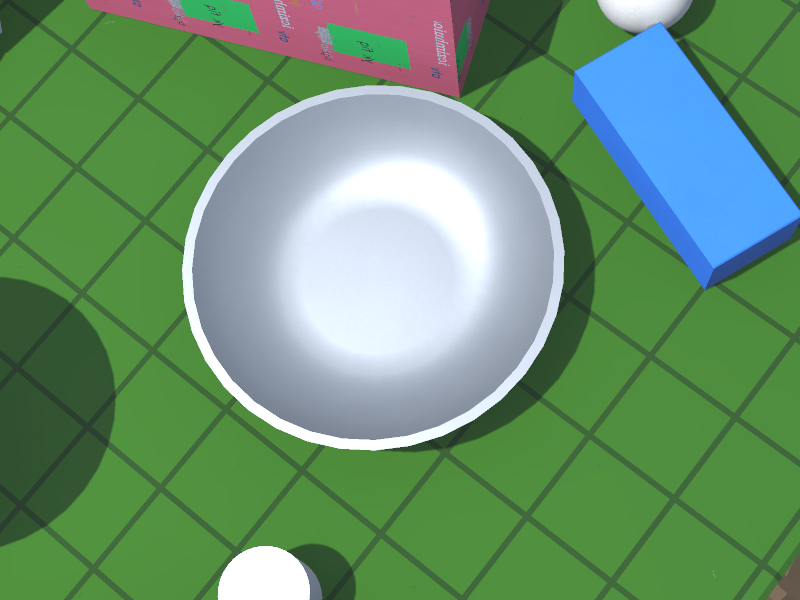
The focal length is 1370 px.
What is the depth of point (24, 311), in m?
0.434
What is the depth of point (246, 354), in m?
0.409
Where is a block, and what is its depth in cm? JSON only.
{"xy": [684, 155], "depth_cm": 40.7}
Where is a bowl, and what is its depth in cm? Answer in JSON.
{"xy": [373, 267], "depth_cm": 42.4}
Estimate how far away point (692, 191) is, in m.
0.403
